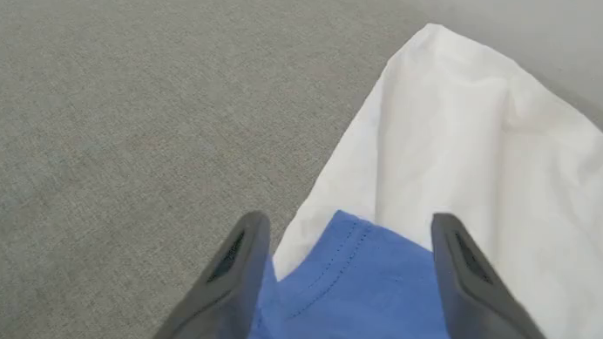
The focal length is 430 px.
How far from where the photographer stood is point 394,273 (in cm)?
20.2

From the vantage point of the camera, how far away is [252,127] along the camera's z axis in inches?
10.66

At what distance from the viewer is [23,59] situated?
324 millimetres

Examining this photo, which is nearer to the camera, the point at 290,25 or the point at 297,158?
the point at 297,158

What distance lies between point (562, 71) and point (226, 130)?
37.2cm

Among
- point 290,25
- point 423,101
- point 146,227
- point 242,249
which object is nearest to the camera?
point 242,249

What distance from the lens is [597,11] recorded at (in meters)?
0.373

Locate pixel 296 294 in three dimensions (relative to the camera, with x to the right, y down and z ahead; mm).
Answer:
(-2, 59, 203)

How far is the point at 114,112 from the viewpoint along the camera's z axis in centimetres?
28.4

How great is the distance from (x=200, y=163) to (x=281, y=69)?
0.322 ft

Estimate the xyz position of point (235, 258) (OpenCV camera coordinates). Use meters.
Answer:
(-0.014, 0.019, 0.094)

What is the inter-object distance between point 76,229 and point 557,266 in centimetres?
24.3

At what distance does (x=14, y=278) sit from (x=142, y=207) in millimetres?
65

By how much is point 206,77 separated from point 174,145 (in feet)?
0.213

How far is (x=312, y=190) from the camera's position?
0.780 ft

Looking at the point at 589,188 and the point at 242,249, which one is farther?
the point at 589,188

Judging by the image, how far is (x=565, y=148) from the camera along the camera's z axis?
0.827 ft

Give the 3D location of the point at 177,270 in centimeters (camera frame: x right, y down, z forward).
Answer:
(-5.8, 4.8, 21.1)

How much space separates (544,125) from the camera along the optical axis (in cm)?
26.4

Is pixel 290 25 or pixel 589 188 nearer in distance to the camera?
pixel 589 188

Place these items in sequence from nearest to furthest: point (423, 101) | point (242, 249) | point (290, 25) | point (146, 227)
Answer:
point (242, 249) → point (146, 227) → point (423, 101) → point (290, 25)

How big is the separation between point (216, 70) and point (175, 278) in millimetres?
157

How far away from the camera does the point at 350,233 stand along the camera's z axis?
21.8 centimetres
